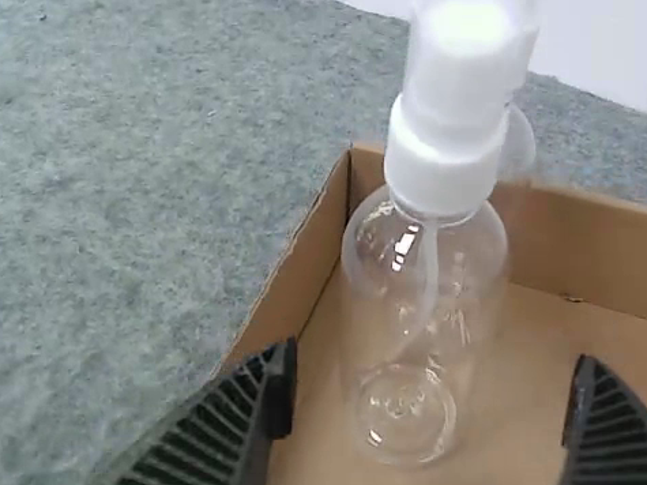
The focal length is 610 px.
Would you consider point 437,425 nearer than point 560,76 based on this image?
Yes

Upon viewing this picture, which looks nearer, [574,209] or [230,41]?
[574,209]

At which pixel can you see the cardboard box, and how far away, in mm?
(623,262), 225 mm

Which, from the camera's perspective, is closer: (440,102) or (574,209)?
(440,102)

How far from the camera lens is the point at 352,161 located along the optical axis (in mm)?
238

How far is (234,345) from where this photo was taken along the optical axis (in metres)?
0.180

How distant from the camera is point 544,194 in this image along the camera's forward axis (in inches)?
8.50

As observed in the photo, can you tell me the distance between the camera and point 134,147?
32.0 cm

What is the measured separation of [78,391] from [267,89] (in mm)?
202

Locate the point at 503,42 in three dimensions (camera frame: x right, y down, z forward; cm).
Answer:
(2.9, -3.2, 9.7)

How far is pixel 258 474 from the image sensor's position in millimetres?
99

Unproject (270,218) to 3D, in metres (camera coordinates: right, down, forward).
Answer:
(-0.024, -0.011, 0.285)

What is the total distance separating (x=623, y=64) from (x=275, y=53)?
20.6cm

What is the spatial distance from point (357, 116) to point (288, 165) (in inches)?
2.26

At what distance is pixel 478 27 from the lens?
98 mm

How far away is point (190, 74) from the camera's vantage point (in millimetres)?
370

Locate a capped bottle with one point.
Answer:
(425, 303)

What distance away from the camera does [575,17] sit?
34.0 cm

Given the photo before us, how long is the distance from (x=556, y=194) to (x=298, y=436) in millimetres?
123
